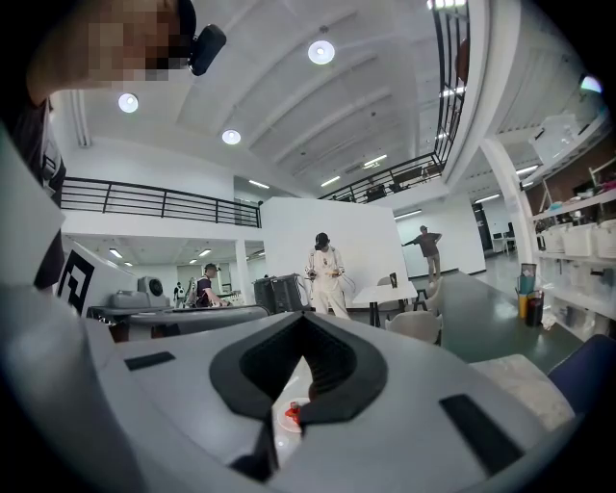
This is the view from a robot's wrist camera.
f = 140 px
Between the spot at x=412, y=168 and the spot at x=357, y=274, which is at greater depth? Answer: the spot at x=412, y=168
How much distance lies between the spot at x=412, y=168 and the spot at x=273, y=168, point to point? Answer: 564 centimeters
Tell me whether the spot at x=178, y=273 is closer to the camera than the spot at x=234, y=223. Return a boolean. Answer: false
Tell me how far into the scene the spot at x=273, y=168 sits, measured from the camera. Answer: 630 centimeters
Going by depth from the camera, is the spot at x=414, y=253 the nearer one relative to the spot at x=423, y=235? Return a boolean. Answer: false
